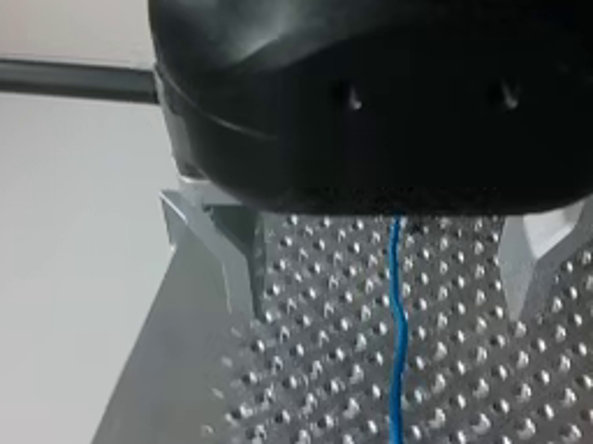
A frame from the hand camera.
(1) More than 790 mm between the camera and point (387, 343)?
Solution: no
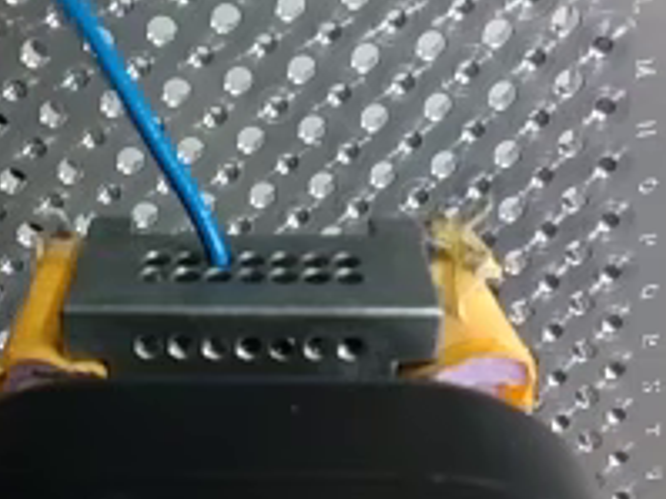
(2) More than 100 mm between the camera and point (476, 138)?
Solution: yes
